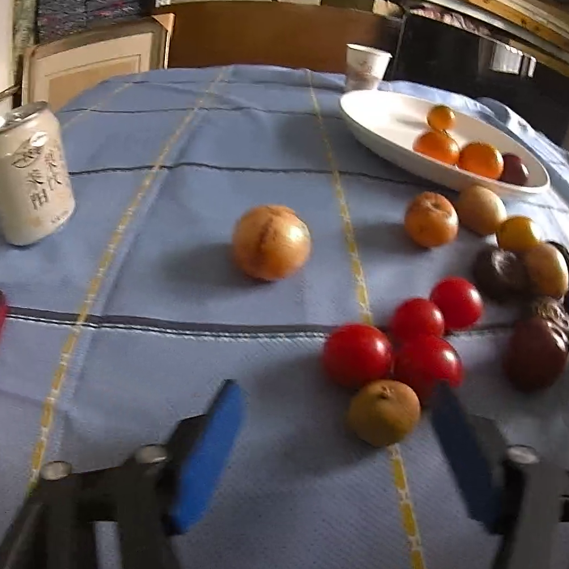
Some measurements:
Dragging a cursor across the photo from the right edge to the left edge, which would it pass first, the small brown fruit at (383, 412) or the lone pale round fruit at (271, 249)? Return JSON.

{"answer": "the small brown fruit"}

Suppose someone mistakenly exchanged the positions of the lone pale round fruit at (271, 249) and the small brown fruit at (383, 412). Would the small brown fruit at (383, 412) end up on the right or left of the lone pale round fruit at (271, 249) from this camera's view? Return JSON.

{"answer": "left"}

